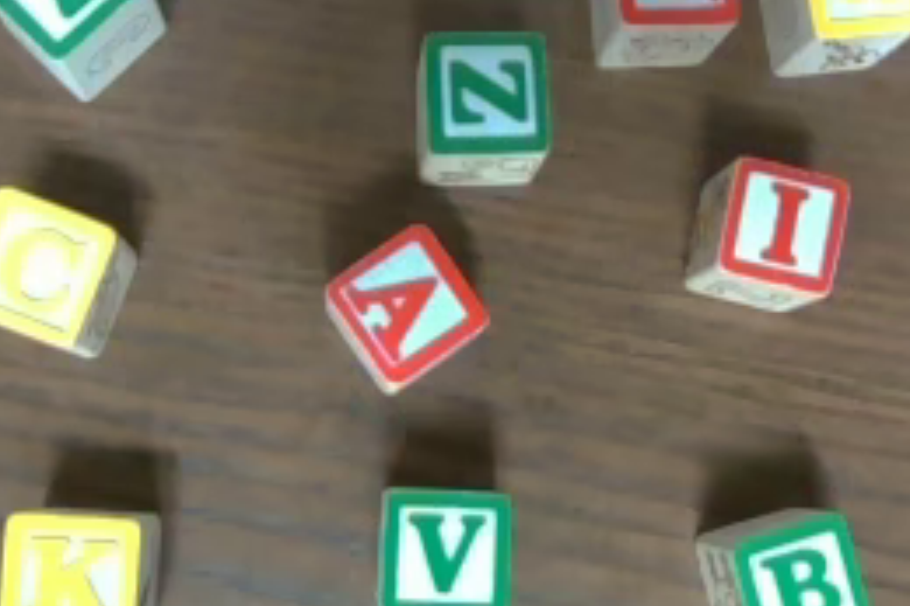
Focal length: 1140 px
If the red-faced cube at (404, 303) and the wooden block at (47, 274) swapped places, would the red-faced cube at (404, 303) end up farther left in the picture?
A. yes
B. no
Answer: A
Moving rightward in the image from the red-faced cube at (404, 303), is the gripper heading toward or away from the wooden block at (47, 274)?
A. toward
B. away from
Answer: B
